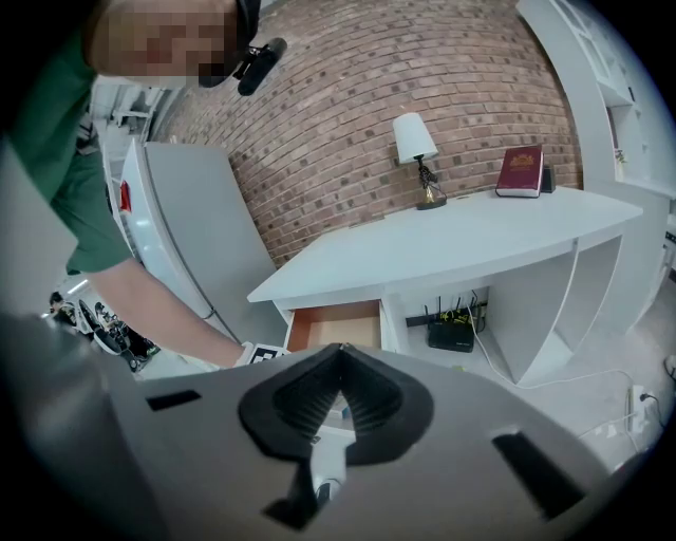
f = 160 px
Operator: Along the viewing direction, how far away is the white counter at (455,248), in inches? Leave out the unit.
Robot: 10.0
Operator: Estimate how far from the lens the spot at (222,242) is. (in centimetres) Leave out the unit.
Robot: 67.6
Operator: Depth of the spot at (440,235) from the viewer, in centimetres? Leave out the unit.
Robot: 32.7
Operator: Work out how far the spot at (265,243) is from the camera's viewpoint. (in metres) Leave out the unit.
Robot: 1.035
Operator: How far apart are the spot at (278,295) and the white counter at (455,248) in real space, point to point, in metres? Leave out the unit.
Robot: 0.378
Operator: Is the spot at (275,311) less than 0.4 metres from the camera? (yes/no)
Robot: No
